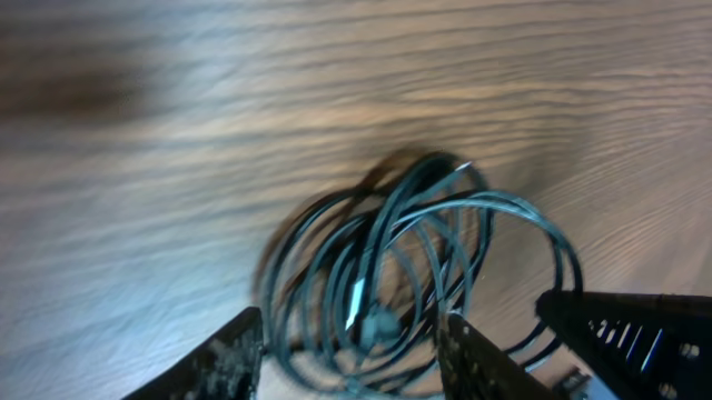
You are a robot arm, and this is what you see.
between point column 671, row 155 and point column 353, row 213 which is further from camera point column 671, row 155
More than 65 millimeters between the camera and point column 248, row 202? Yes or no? yes
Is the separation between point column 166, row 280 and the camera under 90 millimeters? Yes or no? no
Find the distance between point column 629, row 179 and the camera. about 356 millimeters
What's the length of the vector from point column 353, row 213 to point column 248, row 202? about 55 millimeters
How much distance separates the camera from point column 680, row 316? about 169 millimeters
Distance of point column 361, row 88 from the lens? about 165 millimeters
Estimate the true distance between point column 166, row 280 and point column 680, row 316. about 233 millimeters
